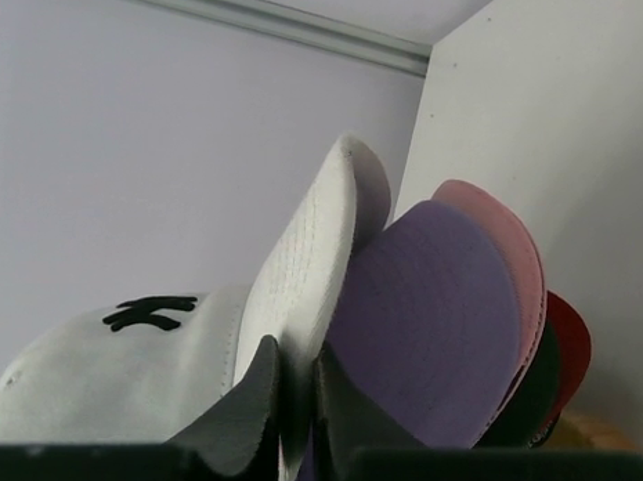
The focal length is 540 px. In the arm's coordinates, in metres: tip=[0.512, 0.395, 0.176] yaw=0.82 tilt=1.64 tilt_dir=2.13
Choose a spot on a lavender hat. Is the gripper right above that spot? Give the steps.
Lavender hat: pixel (421, 325)
Where the gripper would land: (395, 363)
Offset right in the image ≈ 0.008 m
Offset up in the image ≈ 0.010 m
Image right, in the arm's axes = (cos(yaw), sin(yaw)) = (cos(0.82), sin(0.82)) = (0.682, 0.731)
Image up, in the arm's axes = (-sin(yaw), cos(yaw)) = (-0.731, 0.682)
Move = offset right × image right + offset up × image up = 0.008 × (0.682, 0.731) + 0.010 × (-0.731, 0.682) = (-0.002, 0.013) m
Goal = tip + move = (0.512, 0.395) + (-0.002, 0.013) = (0.510, 0.408) m
Distance to move = √((-0.002)² + 0.013²) = 0.013 m
Lined up (within 0.02 m)? 0.013 < 0.02, so yes
